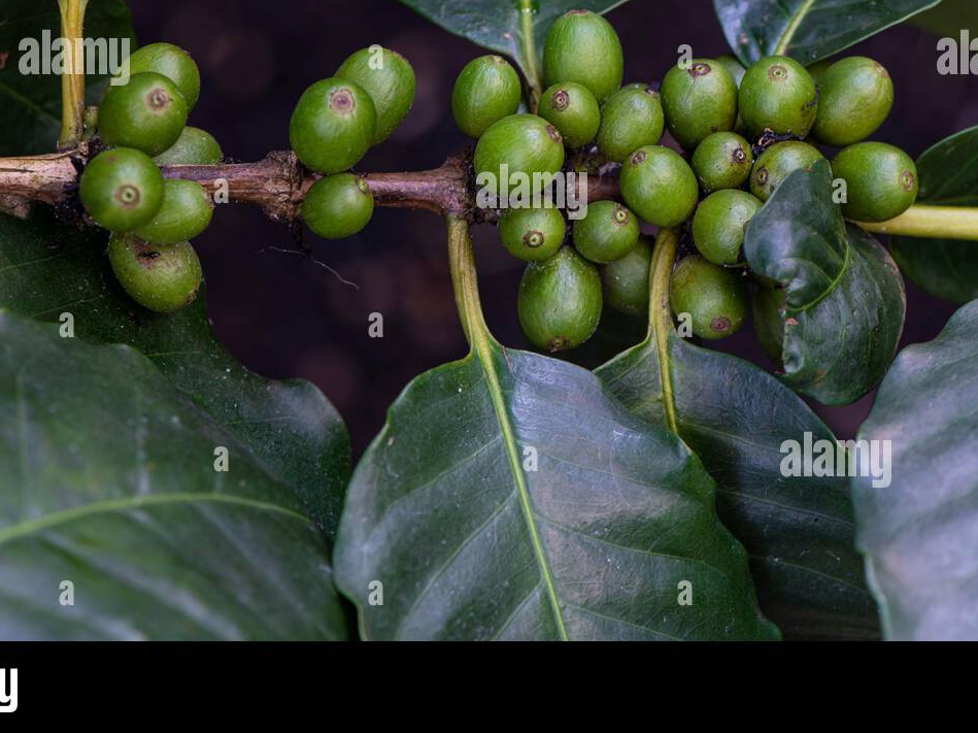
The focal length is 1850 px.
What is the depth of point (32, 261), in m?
0.274
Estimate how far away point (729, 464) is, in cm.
28.5
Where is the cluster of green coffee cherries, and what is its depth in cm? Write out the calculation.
Pixel: (662, 179)
Edges: (477, 171), (907, 156)
Apparent span = √((907 − 477)² + (171 − 156)²) = 430 px
Actual span ≈ 6.6 cm
Distance from the camera = focal length × actual span ÷ apparent span = 1850 × 6.6 ÷ 430 = 28.4 cm
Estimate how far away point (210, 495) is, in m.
0.249
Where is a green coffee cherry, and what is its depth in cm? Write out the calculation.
Pixel: (560, 301)
Edges: (549, 351), (570, 246)
Apparent span = √((570 − 549)² + (351 − 246)²) = 107 px
Actual span ≈ 1.6 cm
Distance from the camera = focal length × actual span ÷ apparent span = 1850 × 1.6 ÷ 107 = 27.7 cm
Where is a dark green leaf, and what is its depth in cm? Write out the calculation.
Pixel: (536, 514)
Edges: (356, 478), (745, 559)
Apparent span = √((745 − 356)² + (559 − 478)²) = 397 px
Actual span ≈ 5.8 cm
Distance from the camera = focal length × actual span ÷ apparent span = 1850 × 5.8 ÷ 397 = 27.0 cm
